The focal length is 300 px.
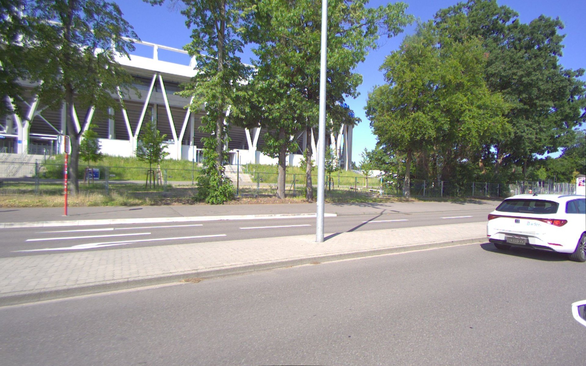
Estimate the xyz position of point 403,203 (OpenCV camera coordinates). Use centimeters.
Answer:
(855, 141, 2364)

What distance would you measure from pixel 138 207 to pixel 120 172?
1495 inches

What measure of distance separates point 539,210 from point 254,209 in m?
11.8

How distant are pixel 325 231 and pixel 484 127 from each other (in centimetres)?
2339

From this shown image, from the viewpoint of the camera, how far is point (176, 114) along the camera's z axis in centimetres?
7155

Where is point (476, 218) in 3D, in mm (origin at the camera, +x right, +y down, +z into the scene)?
(4096, 731, 6791)

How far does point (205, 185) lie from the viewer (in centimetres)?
1914

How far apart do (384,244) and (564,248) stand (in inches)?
142

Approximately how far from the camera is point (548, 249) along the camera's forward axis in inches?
236

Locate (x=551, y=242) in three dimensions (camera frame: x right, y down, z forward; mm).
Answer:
(5086, 1085, 5964)

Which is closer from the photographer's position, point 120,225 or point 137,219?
point 120,225

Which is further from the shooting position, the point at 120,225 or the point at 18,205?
the point at 18,205

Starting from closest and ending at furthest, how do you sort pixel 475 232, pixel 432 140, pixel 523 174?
1. pixel 475 232
2. pixel 432 140
3. pixel 523 174

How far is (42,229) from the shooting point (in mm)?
9511

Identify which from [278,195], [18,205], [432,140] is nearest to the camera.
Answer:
[18,205]

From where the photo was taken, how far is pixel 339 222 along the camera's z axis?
12877 mm

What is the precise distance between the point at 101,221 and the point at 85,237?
3528 millimetres

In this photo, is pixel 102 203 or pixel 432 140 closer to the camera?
pixel 102 203

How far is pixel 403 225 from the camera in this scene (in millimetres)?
12148

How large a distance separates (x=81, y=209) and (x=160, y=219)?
415 cm

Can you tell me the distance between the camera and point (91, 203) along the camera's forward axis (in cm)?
1558

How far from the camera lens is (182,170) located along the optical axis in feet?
174

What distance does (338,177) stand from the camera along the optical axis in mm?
69583
